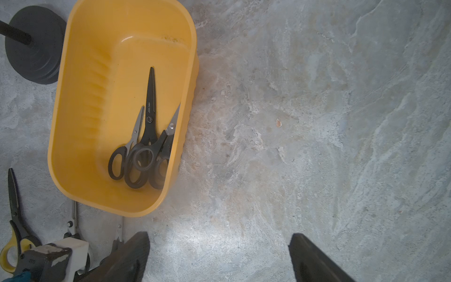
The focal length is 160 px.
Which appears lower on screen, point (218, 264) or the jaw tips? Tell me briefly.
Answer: In the image, point (218, 264) appears lower than the jaw tips.
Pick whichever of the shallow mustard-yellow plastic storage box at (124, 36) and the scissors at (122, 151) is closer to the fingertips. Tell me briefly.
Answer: That would be the scissors.
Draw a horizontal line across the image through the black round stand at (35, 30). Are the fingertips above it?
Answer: No.
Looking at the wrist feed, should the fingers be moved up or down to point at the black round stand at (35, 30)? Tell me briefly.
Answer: The gripper should go up.
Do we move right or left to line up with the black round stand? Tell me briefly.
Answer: Left for the black round stand.
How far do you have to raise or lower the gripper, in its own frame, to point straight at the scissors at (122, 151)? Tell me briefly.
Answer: Move 30 millimetres down.
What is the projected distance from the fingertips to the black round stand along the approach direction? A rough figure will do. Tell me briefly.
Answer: About 243 millimetres.
